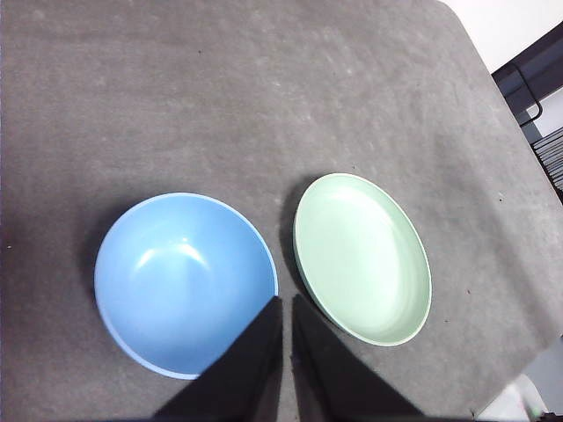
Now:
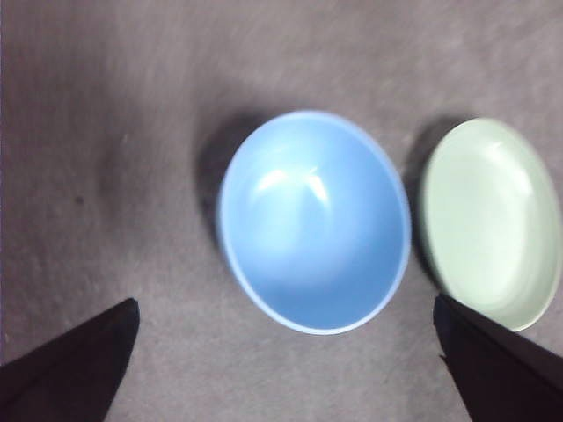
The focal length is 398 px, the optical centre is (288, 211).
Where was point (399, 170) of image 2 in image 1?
[273, 227]
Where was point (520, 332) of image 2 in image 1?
[412, 345]
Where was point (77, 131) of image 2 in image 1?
out of view
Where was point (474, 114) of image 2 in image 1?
[332, 170]
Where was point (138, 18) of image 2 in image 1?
[12, 144]
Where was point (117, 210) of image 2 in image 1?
[6, 312]
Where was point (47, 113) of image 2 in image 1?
out of view
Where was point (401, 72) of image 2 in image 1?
[262, 148]
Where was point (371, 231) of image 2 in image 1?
[251, 283]
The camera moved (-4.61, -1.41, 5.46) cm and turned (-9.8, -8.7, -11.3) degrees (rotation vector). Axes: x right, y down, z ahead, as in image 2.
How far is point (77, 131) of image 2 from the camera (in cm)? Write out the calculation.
In image 1: out of view, so can't triangulate
Depth by eye: about 23.5 cm
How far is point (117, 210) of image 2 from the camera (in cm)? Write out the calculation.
In image 1: (6, 312)
Lens distortion: small
Without the rotation = (6, 312) rotated by (9.8, 8.7, 11.3) degrees = (86, 191)
Disparity in x = 86 - 117 = -31 px
Pixels from centre = 86 - 288 = -202 px
Depth = (focal length * move right - pixels from centre * move ahead) / disparity = (398 * (-4.61) - (-202) * 5.46) / (-31) = (-1834.78 - (-1102.92)) / (-31) = -731.86 / (-31) = 23.6 cm
